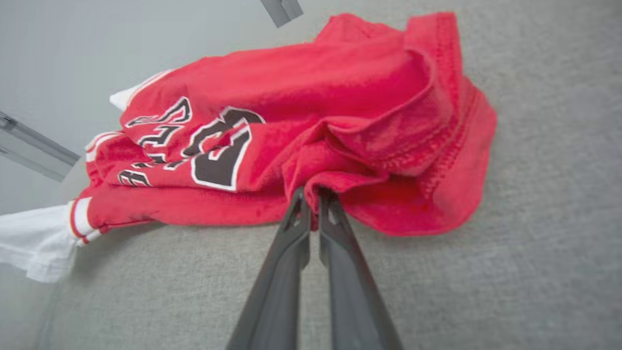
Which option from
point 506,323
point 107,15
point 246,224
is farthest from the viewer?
point 107,15

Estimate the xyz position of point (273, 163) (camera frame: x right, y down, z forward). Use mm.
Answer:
(-21, -7, 144)

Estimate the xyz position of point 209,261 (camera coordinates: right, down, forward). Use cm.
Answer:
(-6.5, 5.5, 16.0)

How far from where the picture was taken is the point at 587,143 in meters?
0.102

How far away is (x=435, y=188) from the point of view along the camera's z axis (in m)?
0.104

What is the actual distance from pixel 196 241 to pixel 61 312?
0.557 feet

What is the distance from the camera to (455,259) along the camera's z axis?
10.4 centimetres

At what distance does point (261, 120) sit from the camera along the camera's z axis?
16.9 cm

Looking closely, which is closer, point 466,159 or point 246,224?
point 466,159

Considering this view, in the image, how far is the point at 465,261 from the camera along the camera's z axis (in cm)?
10.3

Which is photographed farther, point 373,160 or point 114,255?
point 114,255

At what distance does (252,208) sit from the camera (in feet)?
0.513

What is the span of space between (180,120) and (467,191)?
22.1 cm

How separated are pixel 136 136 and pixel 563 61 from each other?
0.306 metres

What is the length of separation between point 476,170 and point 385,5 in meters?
0.194

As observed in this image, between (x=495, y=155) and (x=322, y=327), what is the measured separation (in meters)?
0.111

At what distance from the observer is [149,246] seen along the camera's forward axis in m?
0.195

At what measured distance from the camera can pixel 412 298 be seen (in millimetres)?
105

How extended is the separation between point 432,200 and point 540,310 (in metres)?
0.051

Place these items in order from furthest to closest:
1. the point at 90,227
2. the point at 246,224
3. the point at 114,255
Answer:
1. the point at 114,255
2. the point at 90,227
3. the point at 246,224

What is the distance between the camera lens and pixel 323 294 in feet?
0.392

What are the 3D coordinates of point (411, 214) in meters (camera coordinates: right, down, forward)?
(0.044, 0.017, 0.112)

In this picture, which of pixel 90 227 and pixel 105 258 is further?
pixel 105 258
